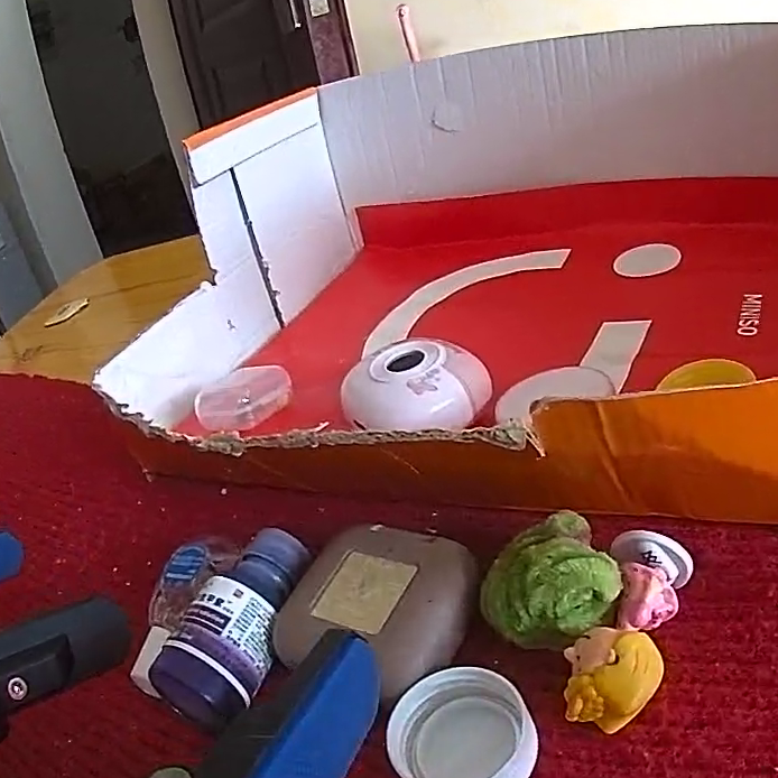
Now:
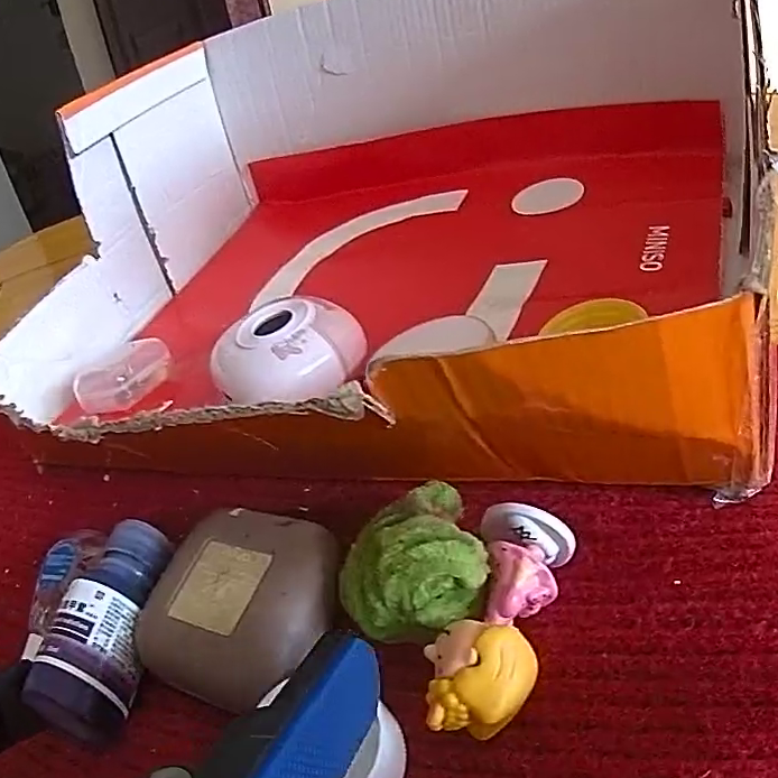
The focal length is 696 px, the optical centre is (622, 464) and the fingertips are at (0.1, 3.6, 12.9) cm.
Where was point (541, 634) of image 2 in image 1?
[662, 645]
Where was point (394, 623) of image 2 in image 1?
[534, 629]
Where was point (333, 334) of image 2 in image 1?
[464, 375]
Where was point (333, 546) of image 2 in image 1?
[472, 561]
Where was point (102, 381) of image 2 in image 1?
[224, 401]
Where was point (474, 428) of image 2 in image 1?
[613, 465]
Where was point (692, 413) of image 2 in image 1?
out of view
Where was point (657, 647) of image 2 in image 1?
[763, 658]
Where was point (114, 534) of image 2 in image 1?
[255, 540]
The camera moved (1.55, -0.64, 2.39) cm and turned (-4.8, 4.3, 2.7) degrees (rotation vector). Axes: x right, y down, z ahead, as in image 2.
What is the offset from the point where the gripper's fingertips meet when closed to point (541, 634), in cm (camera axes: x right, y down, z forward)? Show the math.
Match in image 1: (662, 645)
Lens distortion: small
Without the rotation = (662, 645) rotated by (4.8, -4.3, -2.7) degrees = (616, 583)
Parallax in x = 616 - 541 = 75 px
Pixels from centre = 616 - 622 = -6 px
Depth = (focal length · move right - pixels from centre · move ahead) / parallax = (696 · 1.55 - (-6) · 2.39) / 75 = (1078.8 - (-14.34)) / 75 = 1093.14 / 75 = 14.6 cm
Right of the camera ≈ -1.7 cm
Down from the camera ≈ 3.7 cm
From the fingertips = (right, down, depth) - fingertips = (-1.7, 3.7, 14.6) - (0.1, 3.6, 12.9) = (-1.8, 0.1, 1.7) cm
Between the fingers? no
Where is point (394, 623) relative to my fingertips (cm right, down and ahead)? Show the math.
Match in image 1: (534, 629)
Lens distortion: too large to triangulate
Depth by eye ≈ 13.7 cm
Right of the camera ≈ -4.8 cm
Down from the camera ≈ 3.3 cm
From the fingertips = (right, down, depth) - fingertips = (-4.8, 3.3, 13.7) - (0.1, 3.6, 12.9) = (-4.9, -0.3, 0.8) cm
Between the fingers? maybe
